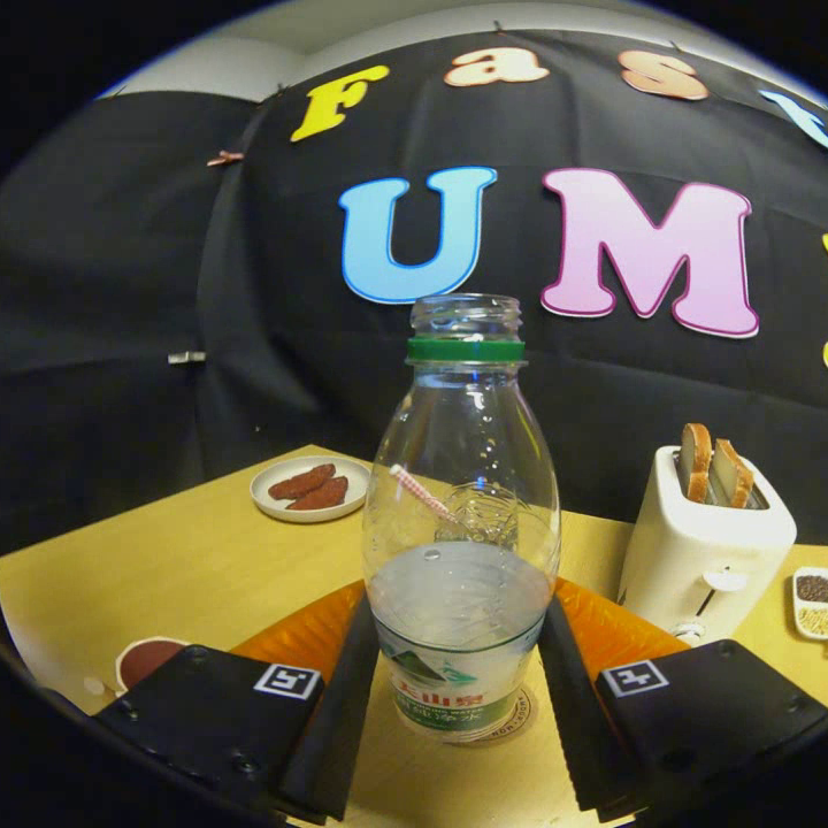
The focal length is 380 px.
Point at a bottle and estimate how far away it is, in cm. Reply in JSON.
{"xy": [465, 492], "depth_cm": 9.1}
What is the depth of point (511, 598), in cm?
9.4
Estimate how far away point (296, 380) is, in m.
0.807
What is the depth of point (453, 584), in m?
0.091
